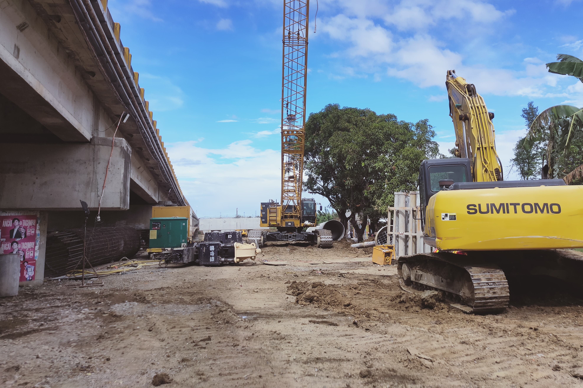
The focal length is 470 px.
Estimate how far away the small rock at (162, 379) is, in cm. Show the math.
Edge pixels: (151, 382), (169, 377)
Actual size ≈ 17.1 cm
Size in the image = √((169 − 151)² + (382 − 377)²) = 19 px
Distance from the camera = focal length × actual size / size in the image = 470 × 17.1 / 19 = 423.0 cm
